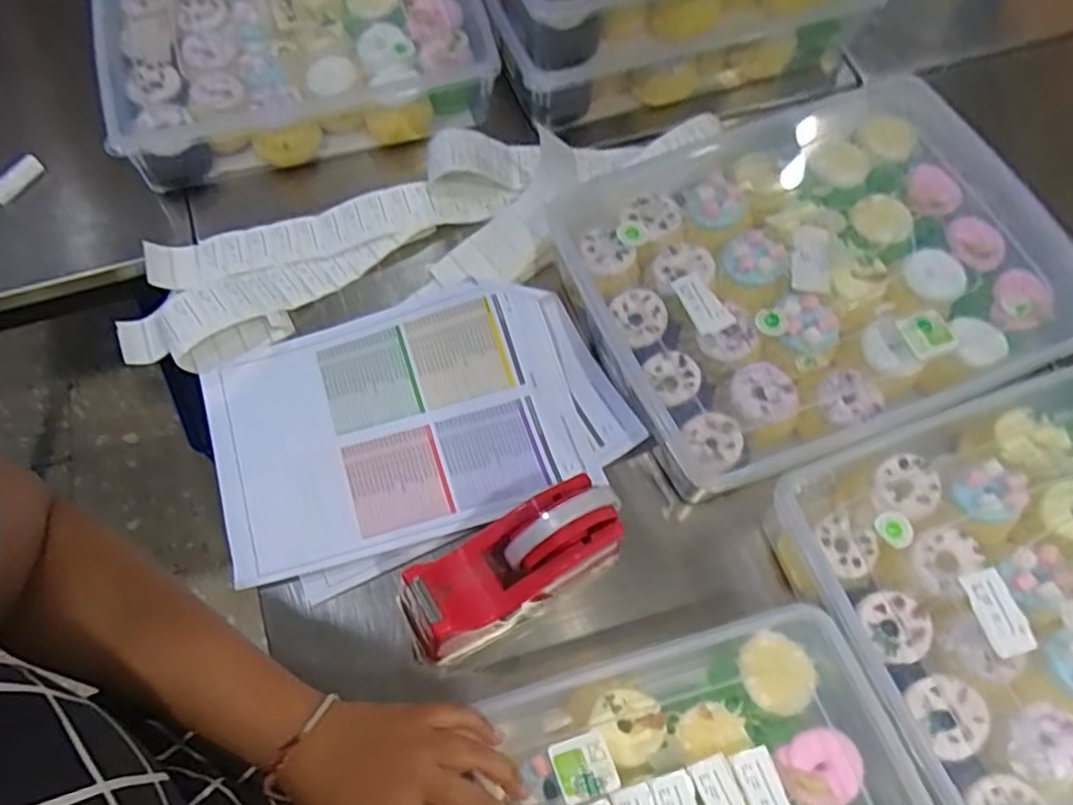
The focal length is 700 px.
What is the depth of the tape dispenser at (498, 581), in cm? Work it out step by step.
Endpoints: (408, 627), (619, 507)
Real size ≈ 16.9 cm
Size in the image = √((619 - 408)² + (627 - 507)²) = 243 px
Depth = focal length × real size / size in the image = 700 × 16.9 / 243 = 48.7 cm
